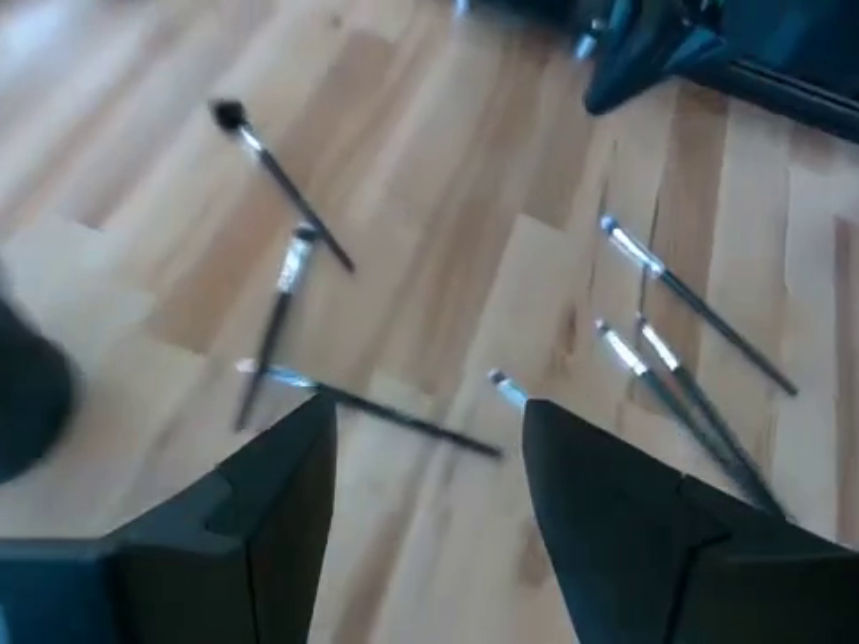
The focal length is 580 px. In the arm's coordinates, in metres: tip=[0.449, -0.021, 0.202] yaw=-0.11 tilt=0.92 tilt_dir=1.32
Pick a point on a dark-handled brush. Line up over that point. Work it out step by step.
Dark-handled brush: at (625, 242)
Going straight down, the gripper lands at: (340, 584)
Error right in the image: about 0.176 m
Error up in the image: about 0.208 m
Image right, in the arm's axes = (cos(yaw), sin(yaw)) = (cos(-0.11), sin(-0.11)) = (0.994, -0.110)
Image up, in the arm's axes = (-sin(yaw), cos(yaw)) = (0.110, 0.994)
Move = error right * image right + error up * image up = 0.176 * (0.994, -0.110) + 0.208 * (0.110, 0.994) = (0.198, 0.187) m
Target = tip + move = (0.449, -0.021) + (0.198, 0.187) = (0.647, 0.166) m
Length of the move = sqrt(0.198^2 + 0.187^2) = 0.272 m
Lined up already (within 0.02 m)? 0.272 >= 0.02, so no
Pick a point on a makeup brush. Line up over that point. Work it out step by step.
Makeup brush: at (287, 376)
Going straight down, the gripper lands at: (340, 584)
Error right in the image: about -0.033 m
Error up in the image: about 0.100 m
Image right, in the arm's axes = (cos(yaw), sin(yaw)) = (cos(-0.11), sin(-0.11)) = (0.994, -0.110)
Image up, in the arm's axes = (-sin(yaw), cos(yaw)) = (0.110, 0.994)
Move = error right * image right + error up * image up = -0.033 * (0.994, -0.110) + 0.100 * (0.110, 0.994) = (-0.022, 0.103) m
Target = tip + move = (0.449, -0.021) + (-0.022, 0.103) = (0.427, 0.082) m
Length of the move = sqrt((-0.022)^2 + 0.103^2) = 0.105 m
Lined up already (within 0.02 m)? 0.105 >= 0.02, so no
